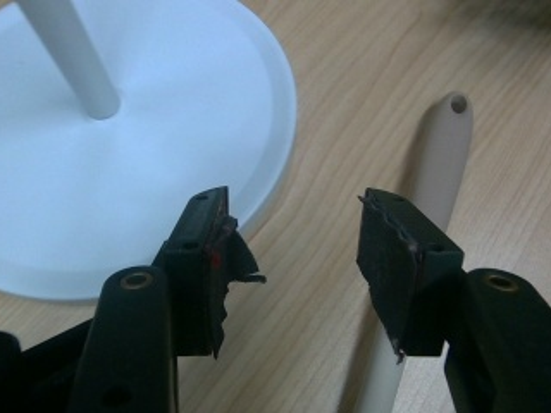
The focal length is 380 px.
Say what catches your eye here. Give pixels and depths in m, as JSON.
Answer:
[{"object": "handle", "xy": [436, 162], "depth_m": 0.184}]

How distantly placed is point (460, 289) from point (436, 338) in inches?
0.50

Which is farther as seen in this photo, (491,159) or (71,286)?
(491,159)

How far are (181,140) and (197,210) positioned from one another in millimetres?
110

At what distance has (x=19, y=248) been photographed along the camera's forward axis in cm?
16.9

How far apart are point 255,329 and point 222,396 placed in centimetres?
3.1

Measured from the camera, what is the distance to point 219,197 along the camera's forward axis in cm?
10.4

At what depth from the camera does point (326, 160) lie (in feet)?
0.667

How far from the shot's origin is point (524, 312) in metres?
0.063

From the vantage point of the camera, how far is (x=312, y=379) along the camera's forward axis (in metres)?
0.162

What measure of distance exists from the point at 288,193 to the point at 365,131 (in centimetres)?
5.8

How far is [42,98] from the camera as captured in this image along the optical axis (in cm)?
20.3

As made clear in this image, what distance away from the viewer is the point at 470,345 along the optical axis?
0.069m

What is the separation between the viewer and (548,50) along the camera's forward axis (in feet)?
0.774

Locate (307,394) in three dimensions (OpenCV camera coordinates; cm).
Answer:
(1.3, 8.1, 16.0)

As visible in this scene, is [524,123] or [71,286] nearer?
[71,286]

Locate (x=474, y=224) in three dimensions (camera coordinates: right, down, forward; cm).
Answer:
(10.0, 0.9, 19.1)
